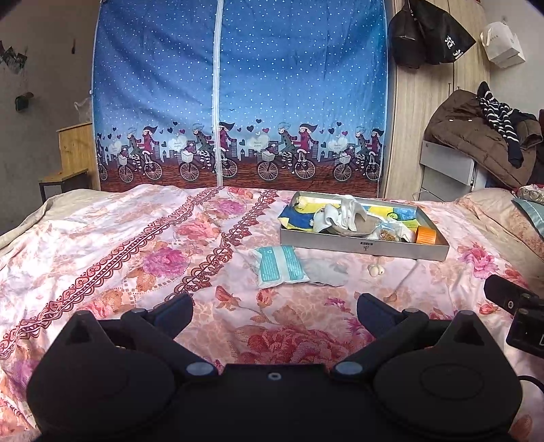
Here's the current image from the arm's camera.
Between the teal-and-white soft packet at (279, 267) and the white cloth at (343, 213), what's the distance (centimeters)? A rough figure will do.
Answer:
Roughly 21 cm.
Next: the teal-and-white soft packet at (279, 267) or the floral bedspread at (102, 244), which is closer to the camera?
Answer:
The teal-and-white soft packet.
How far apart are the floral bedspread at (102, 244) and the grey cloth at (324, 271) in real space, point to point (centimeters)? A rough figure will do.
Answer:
Roughly 49 cm.
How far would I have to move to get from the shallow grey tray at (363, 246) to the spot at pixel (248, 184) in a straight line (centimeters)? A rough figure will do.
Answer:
Roughly 95 cm.
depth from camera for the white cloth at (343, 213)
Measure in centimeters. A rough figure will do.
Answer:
Roughly 53 cm.
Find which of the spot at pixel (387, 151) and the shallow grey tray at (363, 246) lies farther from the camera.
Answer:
The spot at pixel (387, 151).
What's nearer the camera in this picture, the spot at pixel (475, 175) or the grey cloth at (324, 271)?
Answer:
The grey cloth at (324, 271).
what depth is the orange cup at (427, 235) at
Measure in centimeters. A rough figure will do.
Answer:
Roughly 49 cm.
